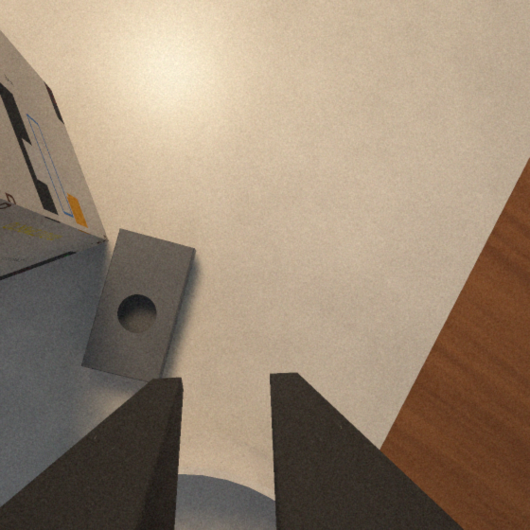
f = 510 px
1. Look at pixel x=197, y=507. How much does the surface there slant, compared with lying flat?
About 0 deg
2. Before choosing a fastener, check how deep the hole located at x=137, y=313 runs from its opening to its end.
About 0.5 inches
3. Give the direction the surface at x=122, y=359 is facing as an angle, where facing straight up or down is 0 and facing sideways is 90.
About 0 deg
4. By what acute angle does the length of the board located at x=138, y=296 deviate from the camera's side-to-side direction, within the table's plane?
About 75 deg
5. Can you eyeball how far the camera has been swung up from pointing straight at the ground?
About 6 deg
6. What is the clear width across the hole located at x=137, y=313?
About 0.6 inches
